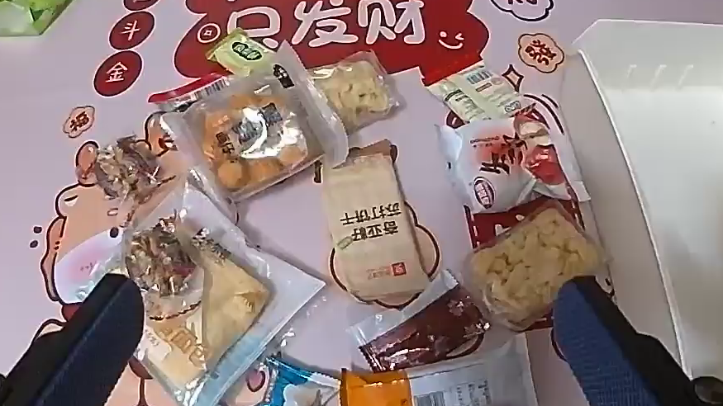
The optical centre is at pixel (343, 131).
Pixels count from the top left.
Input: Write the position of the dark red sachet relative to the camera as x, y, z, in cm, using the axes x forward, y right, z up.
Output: (32.1, 5.3, -13.2)
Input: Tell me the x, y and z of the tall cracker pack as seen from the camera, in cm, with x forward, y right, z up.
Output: (36.9, 2.0, -6.4)
